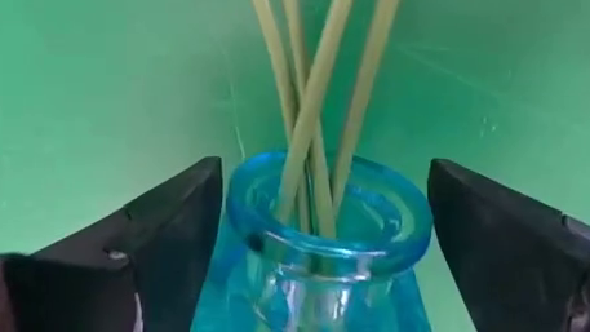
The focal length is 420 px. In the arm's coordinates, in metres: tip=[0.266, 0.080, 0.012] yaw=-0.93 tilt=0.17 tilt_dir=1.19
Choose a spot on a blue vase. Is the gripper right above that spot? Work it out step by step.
Blue vase: at (295, 282)
Spot straight below the gripper: (313, 176)
Error right in the image ≈ -0.004 m
Error up in the image ≈ -0.018 m
Image right, in the arm's axes = (cos(yaw), sin(yaw)) = (cos(-0.93), sin(-0.93)) = (0.598, -0.802)
Image up, in the arm's axes = (-sin(yaw), cos(yaw)) = (0.802, 0.598)
Move = error right · image right + error up · image up = -0.004 · (0.598, -0.802) + (-0.018) · (0.802, 0.598) = (-0.017, -0.008) m
New position = tip + move = (0.266, 0.080) + (-0.017, -0.008) = (0.249, 0.072) m
Distance to move = √((-0.017)² + (-0.008)²) = 0.019 m
Lined up (within 0.02 m)? 0.019 < 0.02, so yes
